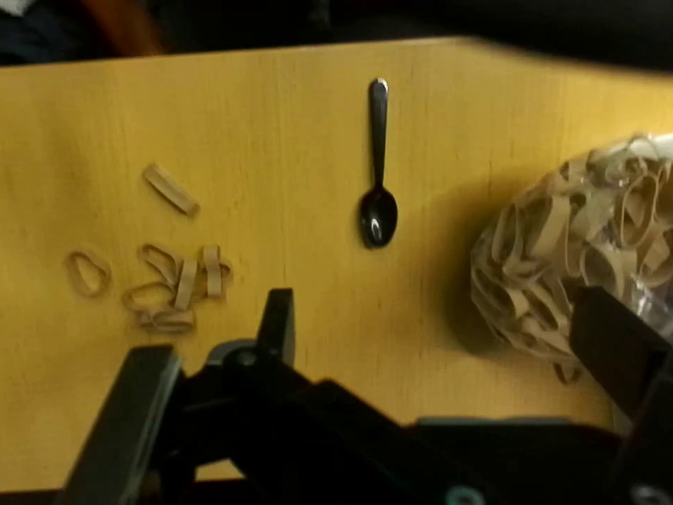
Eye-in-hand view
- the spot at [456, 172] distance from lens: 49.7 centimeters.
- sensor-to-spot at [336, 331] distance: 53.7 centimeters.
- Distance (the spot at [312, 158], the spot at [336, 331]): 18.0 centimeters.
